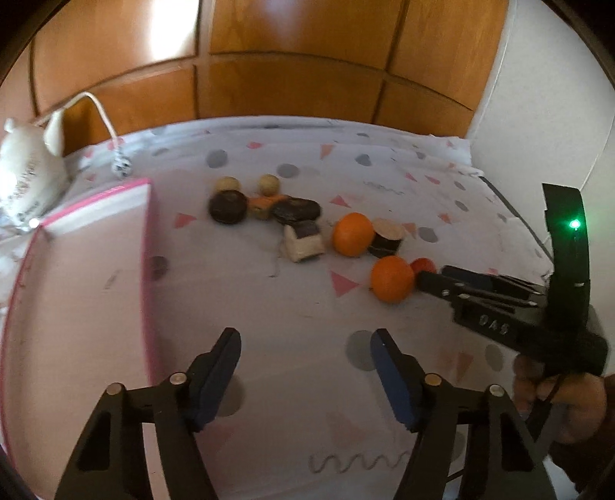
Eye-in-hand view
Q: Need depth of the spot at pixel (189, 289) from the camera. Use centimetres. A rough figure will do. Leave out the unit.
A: 17
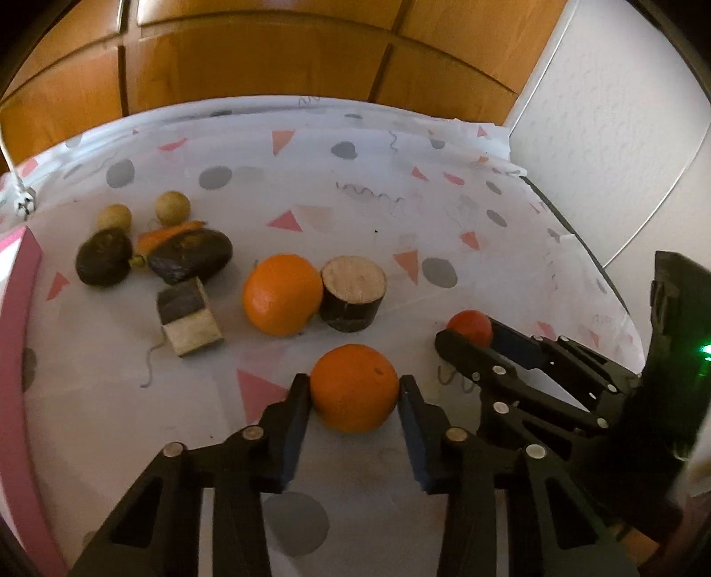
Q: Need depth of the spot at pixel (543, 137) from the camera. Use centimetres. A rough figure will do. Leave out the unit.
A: 43
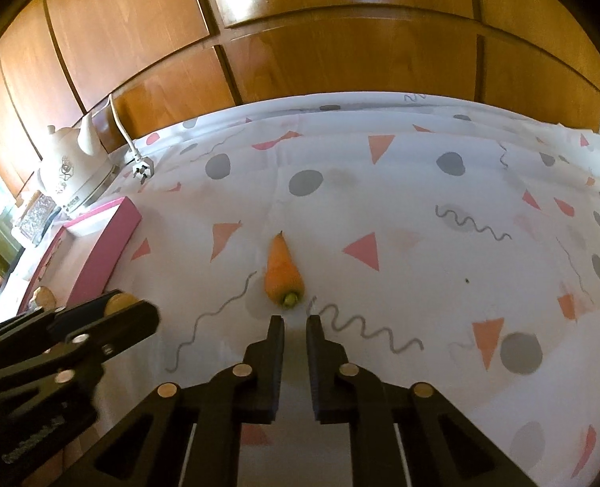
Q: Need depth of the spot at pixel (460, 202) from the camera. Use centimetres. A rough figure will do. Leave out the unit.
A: 16
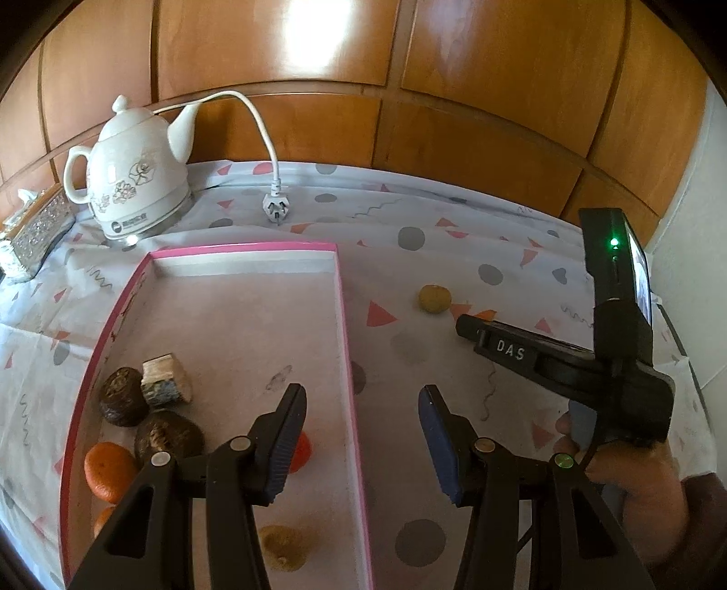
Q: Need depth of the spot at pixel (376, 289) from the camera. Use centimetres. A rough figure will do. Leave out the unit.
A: 25
